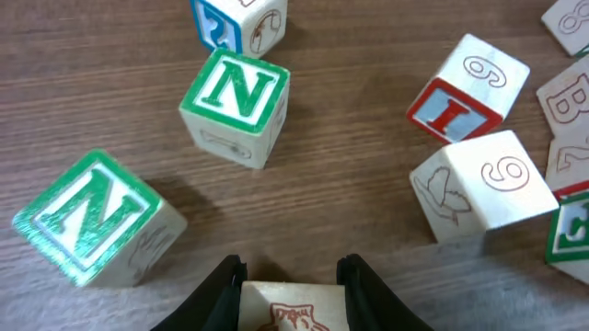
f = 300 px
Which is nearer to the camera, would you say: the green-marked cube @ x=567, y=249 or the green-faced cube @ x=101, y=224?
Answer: green-faced cube
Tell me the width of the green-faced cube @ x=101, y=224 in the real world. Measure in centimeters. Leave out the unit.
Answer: 4
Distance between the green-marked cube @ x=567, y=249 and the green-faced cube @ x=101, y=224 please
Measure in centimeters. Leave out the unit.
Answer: 16
